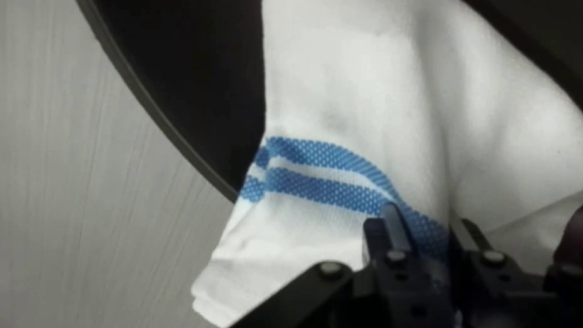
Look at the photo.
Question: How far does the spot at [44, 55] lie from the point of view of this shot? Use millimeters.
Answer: 266 mm.

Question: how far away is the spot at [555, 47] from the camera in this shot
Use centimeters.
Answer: 15.8 cm.

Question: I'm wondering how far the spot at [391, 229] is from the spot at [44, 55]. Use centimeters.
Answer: 22.0 cm.

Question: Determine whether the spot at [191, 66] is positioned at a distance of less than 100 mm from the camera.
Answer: No.

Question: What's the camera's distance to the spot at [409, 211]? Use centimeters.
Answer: 15.5 cm.

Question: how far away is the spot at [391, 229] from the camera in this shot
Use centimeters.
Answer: 14.5 cm.

